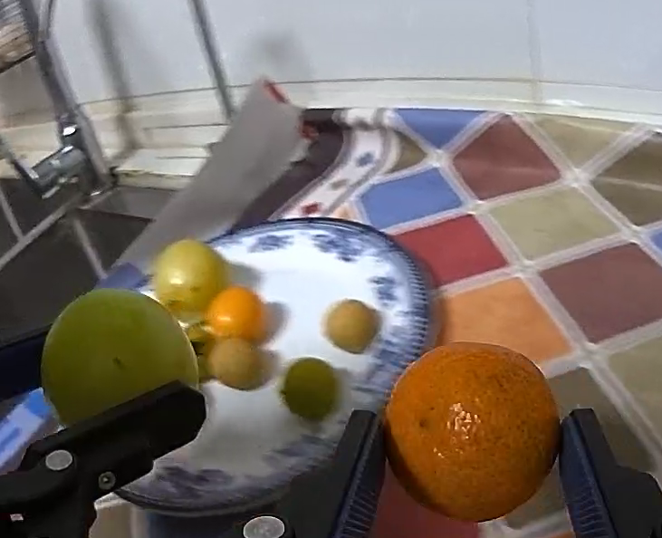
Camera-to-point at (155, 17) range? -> Somewhere near 54.8 cm.
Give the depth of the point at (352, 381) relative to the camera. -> The point at (352, 381) sits about 26.2 cm away.
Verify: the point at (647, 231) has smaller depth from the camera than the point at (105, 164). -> yes
